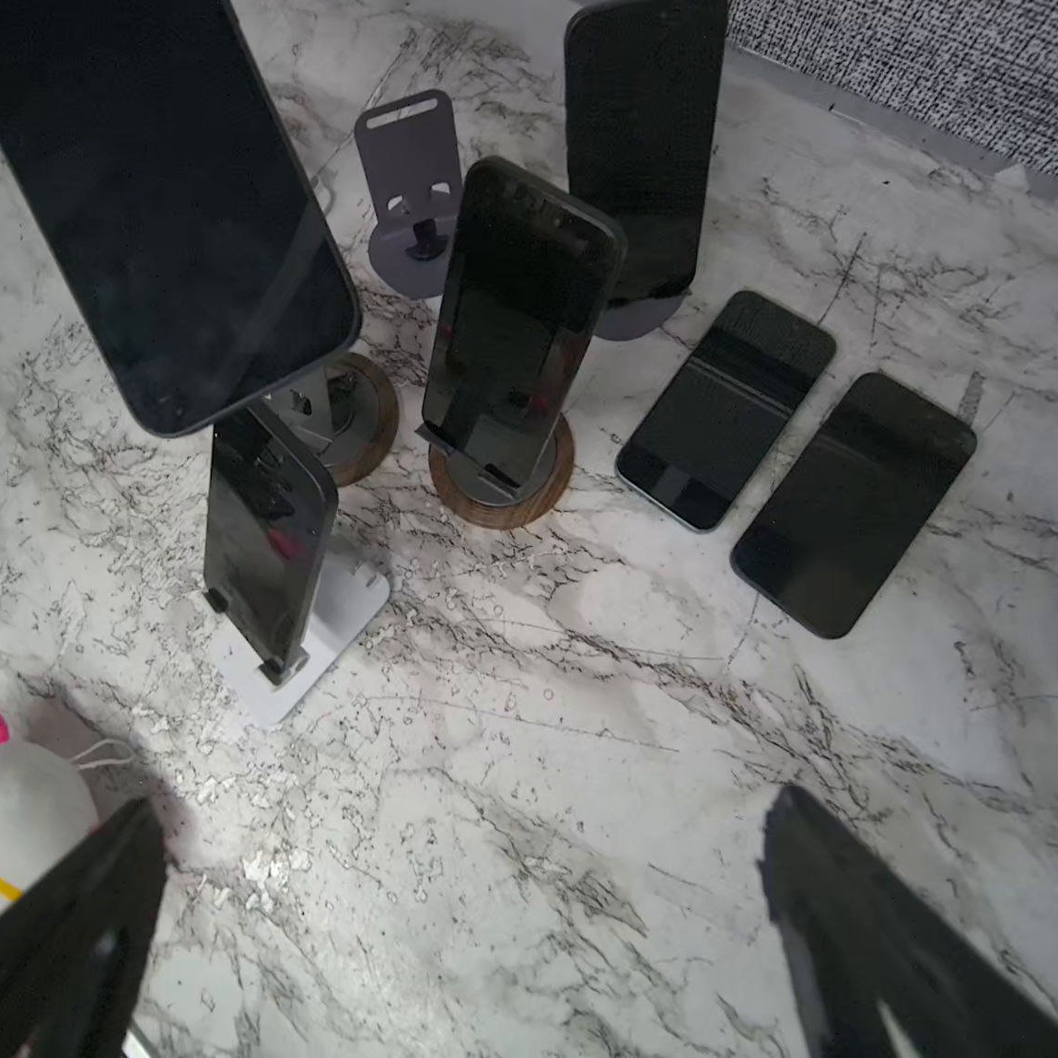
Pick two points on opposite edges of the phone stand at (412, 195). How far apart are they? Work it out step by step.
Actual size ≈ 12.4 cm
Opposite edges: (401, 98), (425, 298)
Size in pixels = √((425 − 401)² + (298 − 98)²) = 201 px
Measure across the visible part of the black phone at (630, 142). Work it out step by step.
Actual size ≈ 7.2 cm
Opposite edges: (566, 142), (712, 142)
Size in pixels = 712 − 566 = 146 px
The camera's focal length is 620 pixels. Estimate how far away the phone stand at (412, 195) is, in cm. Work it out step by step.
Depth = focal length × actual size / size in pixels = 620 × 12.4 / 201 = 38.2 cm
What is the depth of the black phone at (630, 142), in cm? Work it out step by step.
Depth = focal length × actual size / size in pixels = 620 × 7.2 / 146 = 30.6 cm
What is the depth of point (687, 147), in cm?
31.1
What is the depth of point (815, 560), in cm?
35.2
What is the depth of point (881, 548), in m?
0.348
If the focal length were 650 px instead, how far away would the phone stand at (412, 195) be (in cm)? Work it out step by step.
Depth = focal length × actual size / size in pixels = 650 × 12.4 / 201 = 40.1 cm
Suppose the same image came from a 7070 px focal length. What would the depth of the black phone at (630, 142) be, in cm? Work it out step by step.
Depth = focal length × actual size / size in pixels = 7070 × 7.2 / 146 = 348.7 cm
